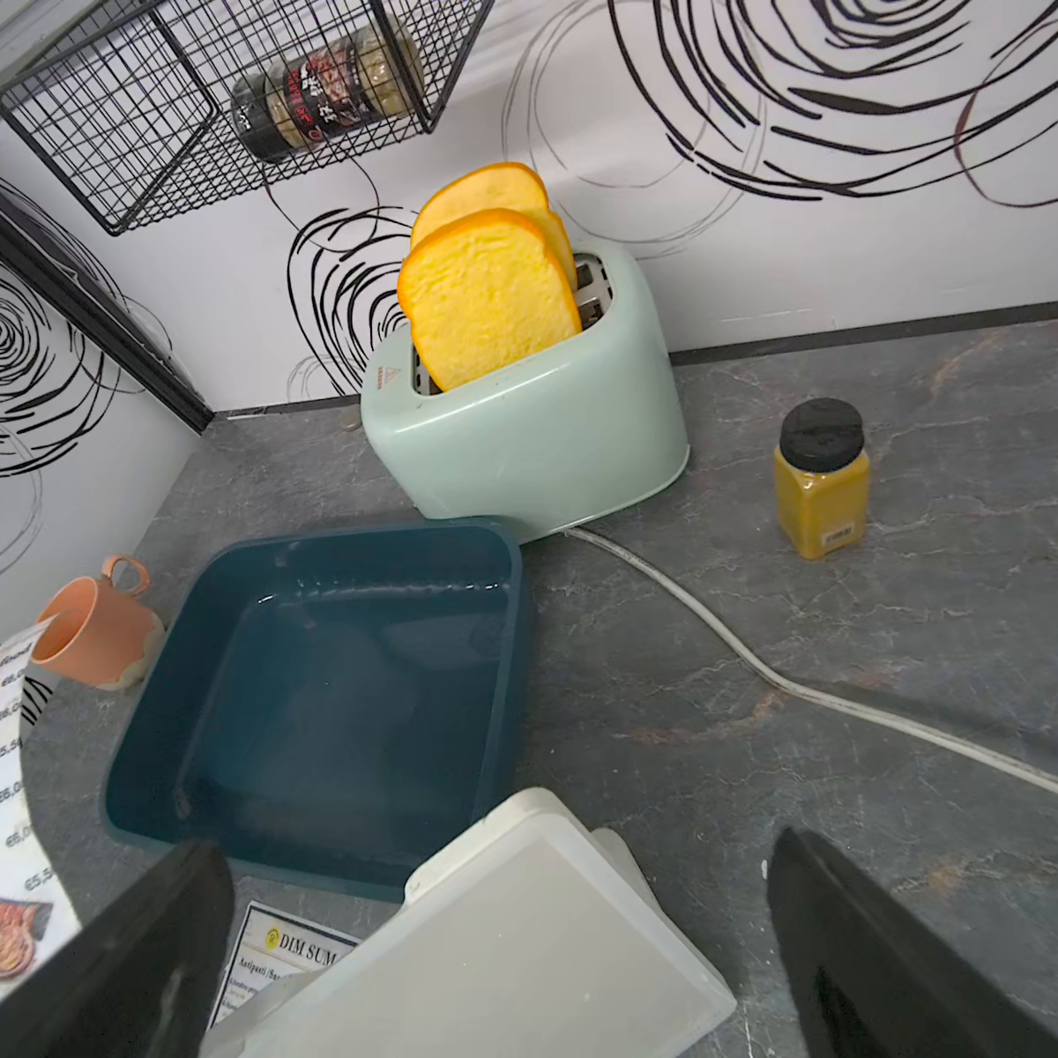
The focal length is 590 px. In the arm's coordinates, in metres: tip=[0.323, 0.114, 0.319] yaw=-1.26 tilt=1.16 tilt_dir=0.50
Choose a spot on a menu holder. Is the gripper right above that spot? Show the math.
Menu holder: pixel (522, 936)
Going straight down, the gripper lands at: (710, 965)
Gap right in the picture ~ -0.053 m
Gap up in the picture ~ 0.004 m
Picture right, in the arm's axes = (cos(yaw), sin(yaw)) = (cos(-1.26), sin(-1.26)) = (0.306, -0.952)
Picture up, in the arm's axes = (-sin(yaw), cos(yaw)) = (0.952, 0.306)
Move = gap right * picture right + gap up * picture up = -0.053 * (0.306, -0.952) + 0.004 * (0.952, 0.306) = (-0.012, 0.052) m
Target = tip + move = (0.323, 0.114) + (-0.012, 0.052) = (0.311, 0.166) m
Distance to move = sqrt((-0.012)**2 + 0.052**2) = 0.053 m
Lined up (within 0.02 m)? 0.053 >= 0.02, so no
